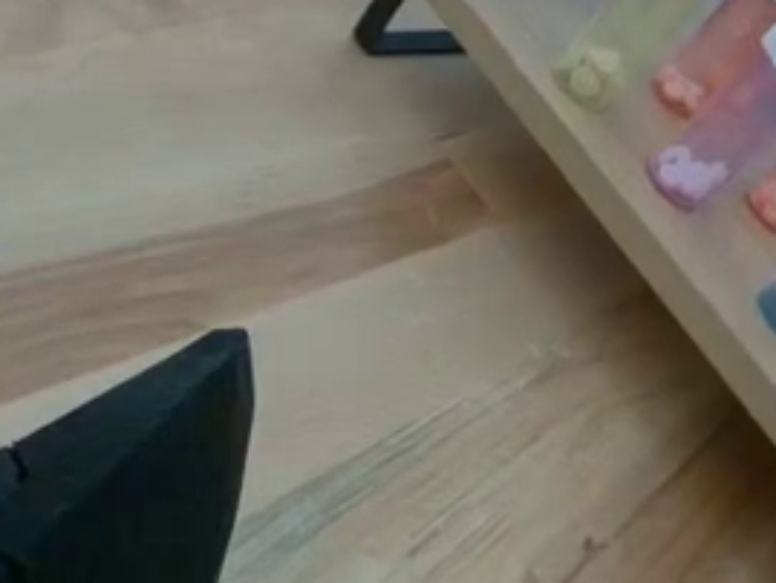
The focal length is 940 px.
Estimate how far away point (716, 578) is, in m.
0.264
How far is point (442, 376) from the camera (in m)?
0.257
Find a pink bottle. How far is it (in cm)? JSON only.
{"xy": [722, 151], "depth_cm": 29.5}
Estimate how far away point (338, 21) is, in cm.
34.2
